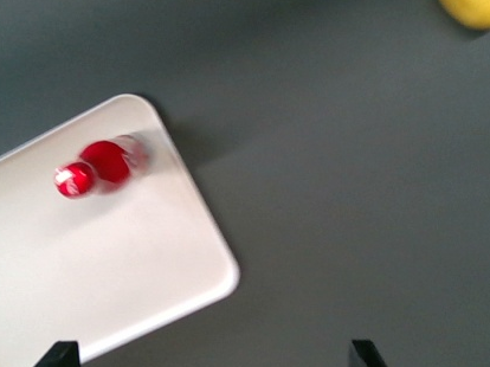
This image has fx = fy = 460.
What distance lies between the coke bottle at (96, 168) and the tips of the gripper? 27.5 centimeters
